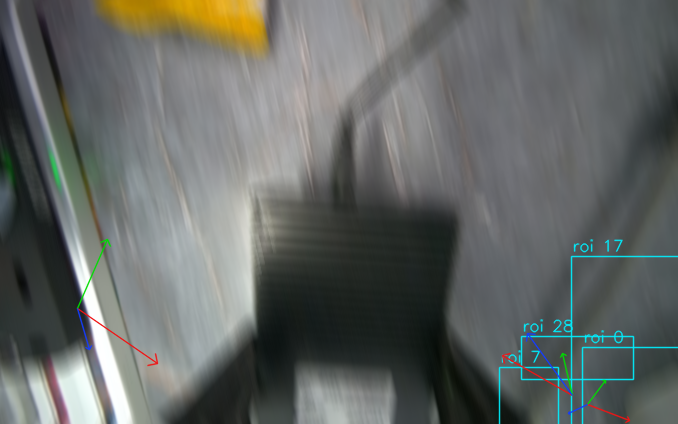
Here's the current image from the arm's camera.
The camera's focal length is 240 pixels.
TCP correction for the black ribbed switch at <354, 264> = 0 cm right and 4 cm up.
